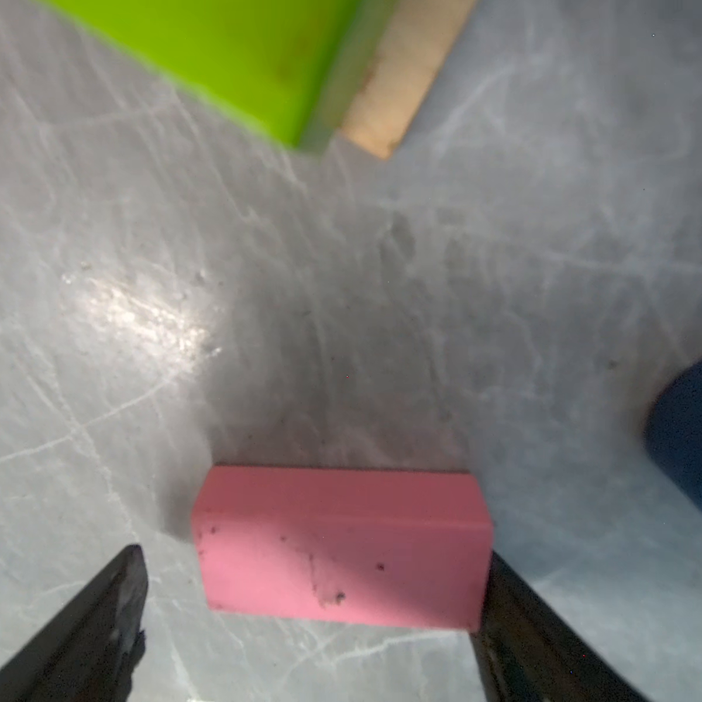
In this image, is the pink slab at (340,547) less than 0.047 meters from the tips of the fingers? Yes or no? Yes.
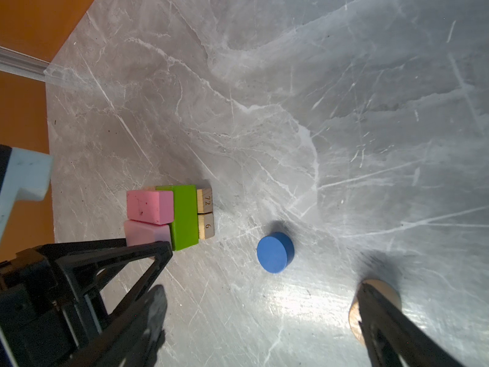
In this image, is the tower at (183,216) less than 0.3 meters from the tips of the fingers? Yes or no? Yes.
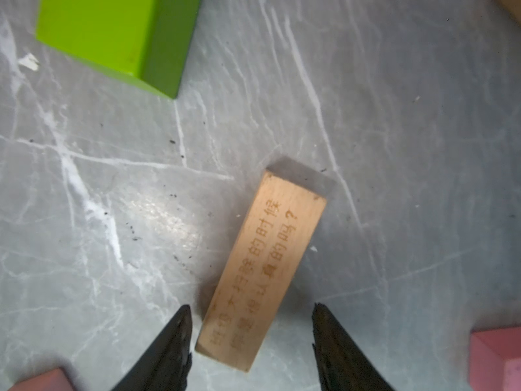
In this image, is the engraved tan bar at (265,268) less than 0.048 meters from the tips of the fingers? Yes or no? Yes.
